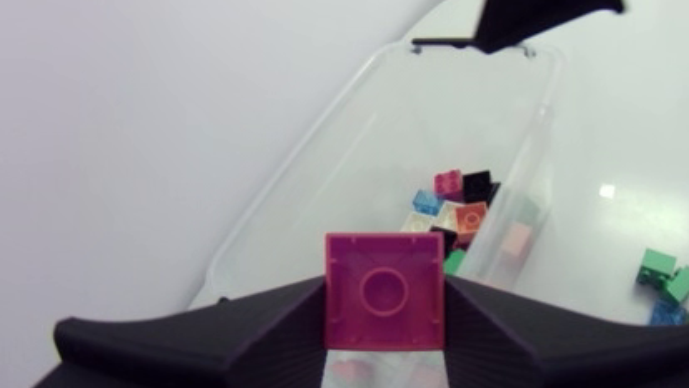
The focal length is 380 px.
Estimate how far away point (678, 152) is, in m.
0.33
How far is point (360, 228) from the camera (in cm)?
36.4
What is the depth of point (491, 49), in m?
0.16
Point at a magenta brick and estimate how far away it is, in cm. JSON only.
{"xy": [383, 263], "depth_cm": 9.9}
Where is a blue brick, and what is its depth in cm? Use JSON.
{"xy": [426, 202], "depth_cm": 40.6}
